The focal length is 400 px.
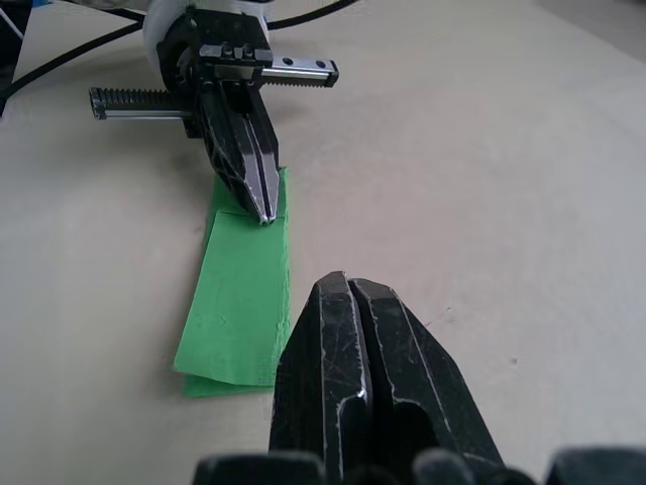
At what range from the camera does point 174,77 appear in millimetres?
192

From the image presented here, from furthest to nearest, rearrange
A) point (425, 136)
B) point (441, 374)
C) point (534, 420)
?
point (425, 136)
point (534, 420)
point (441, 374)

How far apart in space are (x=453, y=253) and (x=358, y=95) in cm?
12.1

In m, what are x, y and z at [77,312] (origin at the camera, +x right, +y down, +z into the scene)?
(-0.100, 0.030, 0.159)

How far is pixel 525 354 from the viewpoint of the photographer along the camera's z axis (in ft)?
0.443

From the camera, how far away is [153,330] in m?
0.152

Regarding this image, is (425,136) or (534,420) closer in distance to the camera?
(534,420)

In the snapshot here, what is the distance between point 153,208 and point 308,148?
3.32 inches

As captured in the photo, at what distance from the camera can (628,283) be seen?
5.94 inches

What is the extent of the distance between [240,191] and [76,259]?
8.0 cm

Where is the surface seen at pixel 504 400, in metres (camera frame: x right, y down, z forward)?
(0.058, 0.052, 0.125)

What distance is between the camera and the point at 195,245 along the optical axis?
17.8 cm

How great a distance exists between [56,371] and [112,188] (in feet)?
0.313

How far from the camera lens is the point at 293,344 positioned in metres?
0.071

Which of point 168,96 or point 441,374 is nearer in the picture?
point 441,374

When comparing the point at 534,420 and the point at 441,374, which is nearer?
the point at 441,374

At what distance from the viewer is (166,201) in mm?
195

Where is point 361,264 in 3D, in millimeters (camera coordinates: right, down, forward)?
(16, 10, 163)

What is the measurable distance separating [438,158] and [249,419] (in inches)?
5.81

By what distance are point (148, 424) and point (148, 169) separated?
132 millimetres

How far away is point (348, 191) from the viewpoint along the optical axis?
189mm

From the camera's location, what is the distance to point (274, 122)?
0.228m

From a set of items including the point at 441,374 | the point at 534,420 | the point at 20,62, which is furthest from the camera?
the point at 20,62
